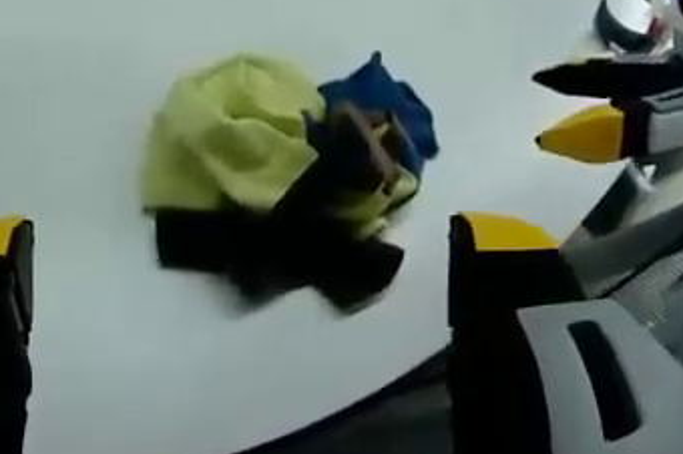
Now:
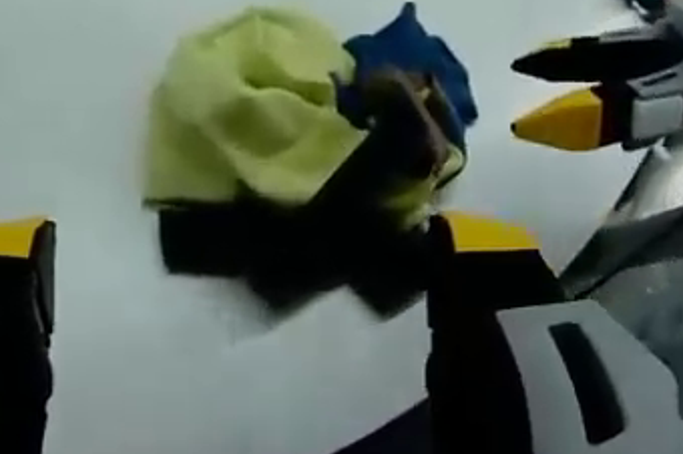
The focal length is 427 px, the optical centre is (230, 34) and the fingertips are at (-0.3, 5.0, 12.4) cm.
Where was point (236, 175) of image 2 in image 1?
[218, 187]
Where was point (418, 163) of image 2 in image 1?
[364, 180]
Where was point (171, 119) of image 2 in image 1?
[167, 142]
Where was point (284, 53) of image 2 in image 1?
[262, 93]
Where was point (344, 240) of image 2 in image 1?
[308, 245]
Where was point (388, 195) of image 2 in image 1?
[340, 207]
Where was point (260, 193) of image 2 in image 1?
[236, 201]
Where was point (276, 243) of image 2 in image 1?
[251, 246]
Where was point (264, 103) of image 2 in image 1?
[241, 130]
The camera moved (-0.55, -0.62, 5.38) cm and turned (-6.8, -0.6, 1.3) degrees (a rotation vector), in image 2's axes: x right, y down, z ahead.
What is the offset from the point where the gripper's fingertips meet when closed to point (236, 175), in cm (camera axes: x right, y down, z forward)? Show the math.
Match in image 1: (218, 187)
Lens distortion: too large to triangulate
Depth ≈ 20.1 cm
Right of the camera ≈ 0.3 cm
Down from the camera ≈ 6.9 cm
Offset = (right, down, depth) - fingertips = (0.3, 6.9, 20.1) - (-0.3, 5.0, 12.4) = (0.6, 1.9, 7.7) cm
Would closing now pinch that exact spot? no
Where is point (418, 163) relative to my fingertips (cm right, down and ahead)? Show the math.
Match in image 1: (364, 180)
Lens distortion: too large to triangulate
Depth ≈ 17.2 cm
Right of the camera ≈ 8.4 cm
Down from the camera ≈ 5.8 cm
Offset = (right, down, depth) - fingertips = (8.4, 5.8, 17.2) - (-0.3, 5.0, 12.4) = (8.7, 0.8, 4.8) cm
Would closing now pinch that exact spot? no
